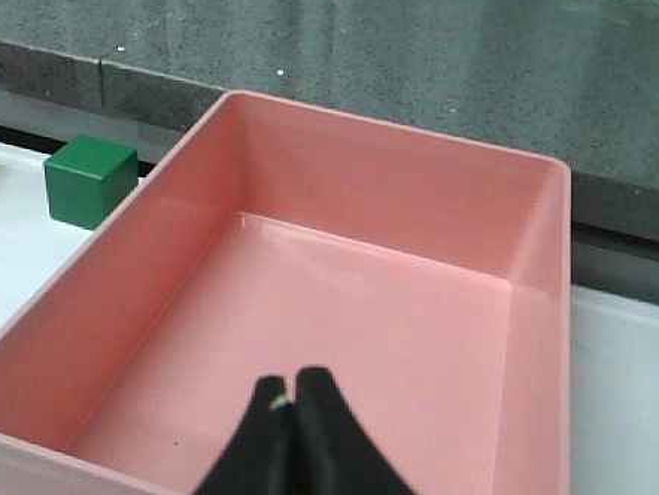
**How far does the camera sit from the surface at column 140, row 200 (inches)?**
approximately 15.8 inches

**Which is nearer in depth, the surface at column 646, row 449 or the surface at column 451, row 216?**
the surface at column 646, row 449

**How far back from the lens is the surface at column 237, row 237 (inches)?**
approximately 21.1 inches

**Give me the depth of the surface at column 196, row 288. Report lengths in inches.**
approximately 19.1 inches

**Report the depth value at the surface at column 318, row 224. Report lengths in inches.**
approximately 21.8 inches

**Please give distance of the surface at column 237, row 237 from the surface at column 140, row 200. Report lengths in inches.**
approximately 5.6 inches

**How far back from the lens is the surface at column 617, row 248 (inches)?**
approximately 21.1 inches

